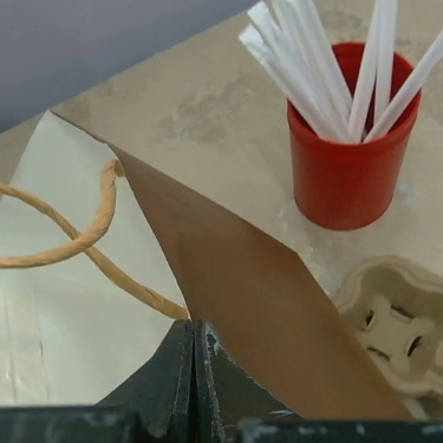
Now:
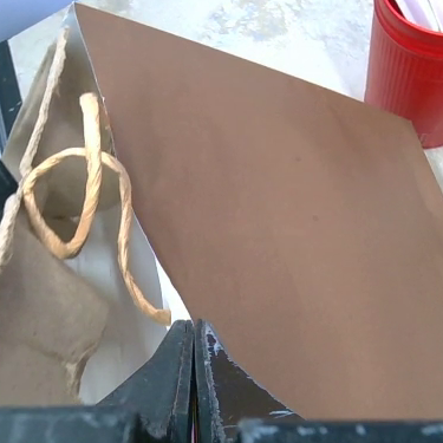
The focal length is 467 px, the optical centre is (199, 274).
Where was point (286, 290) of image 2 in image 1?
hidden
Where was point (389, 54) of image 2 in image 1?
[305, 159]
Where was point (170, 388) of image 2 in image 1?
on the gripper
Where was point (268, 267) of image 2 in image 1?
hidden
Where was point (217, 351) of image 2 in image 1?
on the gripper
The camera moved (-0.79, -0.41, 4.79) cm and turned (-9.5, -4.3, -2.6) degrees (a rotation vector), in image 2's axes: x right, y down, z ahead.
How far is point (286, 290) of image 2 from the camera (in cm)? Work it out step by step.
In image 1: hidden, so can't triangulate
Depth ≈ 20.3 cm
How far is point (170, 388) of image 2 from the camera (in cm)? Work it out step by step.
In image 1: it moves with the camera, so can't triangulate
Depth ≈ 8.9 cm
